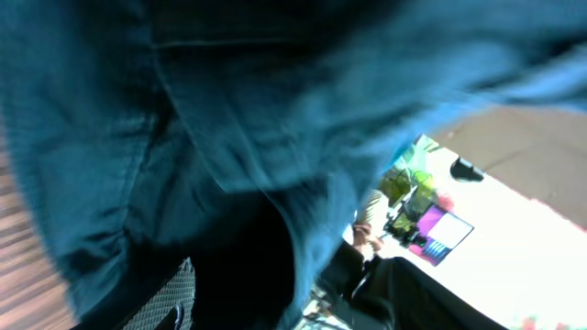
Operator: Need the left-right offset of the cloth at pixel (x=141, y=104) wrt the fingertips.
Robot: left: 5.3 centimetres
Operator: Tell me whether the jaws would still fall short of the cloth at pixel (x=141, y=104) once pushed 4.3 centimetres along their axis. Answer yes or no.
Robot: no
